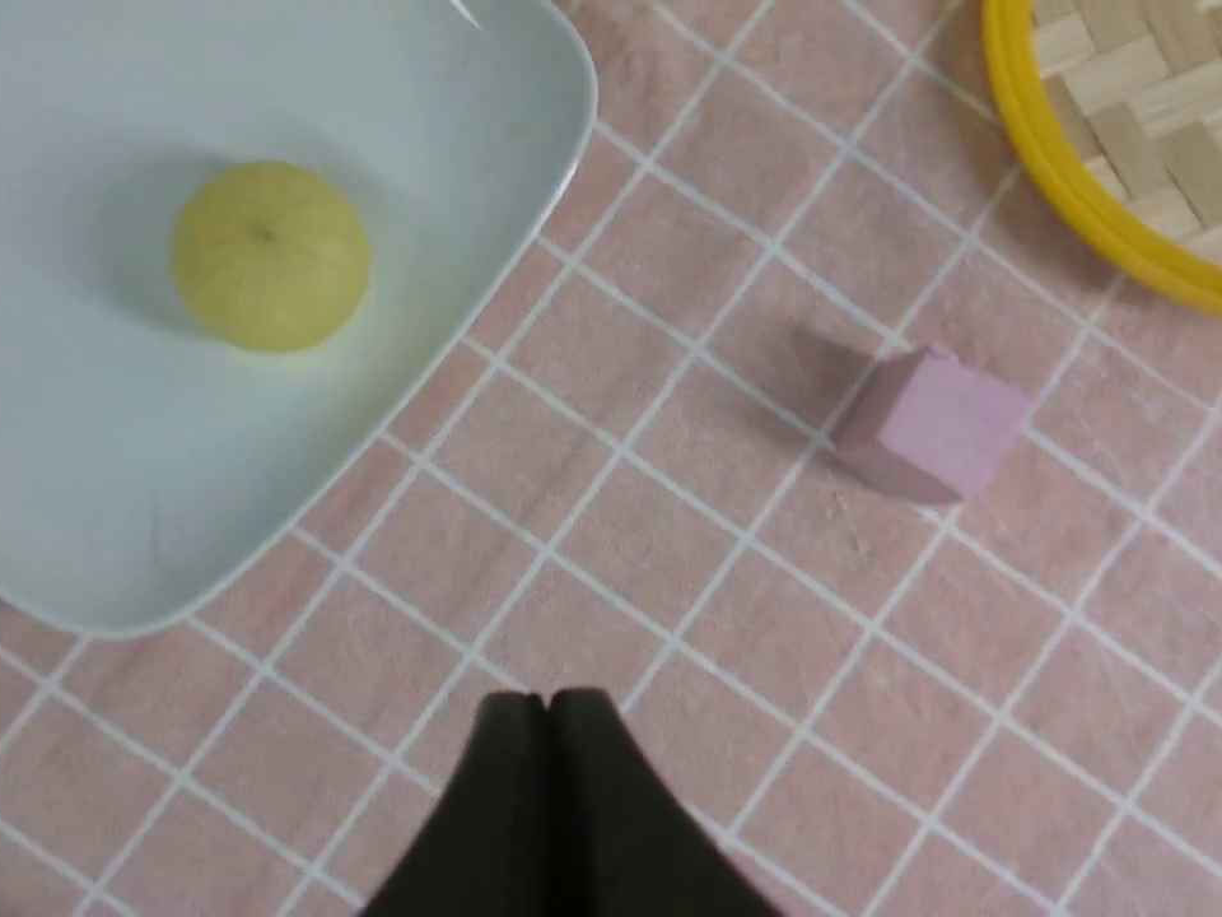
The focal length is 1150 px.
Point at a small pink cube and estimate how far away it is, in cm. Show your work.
Position in the image: (936, 422)
Endpoints: (866, 388), (996, 469)
Apparent size = sqrt((996 - 866)**2 + (469 - 388)**2) = 153 px
Real size ~ 4.5 cm
Depth = focal length * real size / apparent size = 1150 * 4.5 / 153 = 33.8 cm
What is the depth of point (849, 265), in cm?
36.9
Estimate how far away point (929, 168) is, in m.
0.37
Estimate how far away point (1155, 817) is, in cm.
36.1
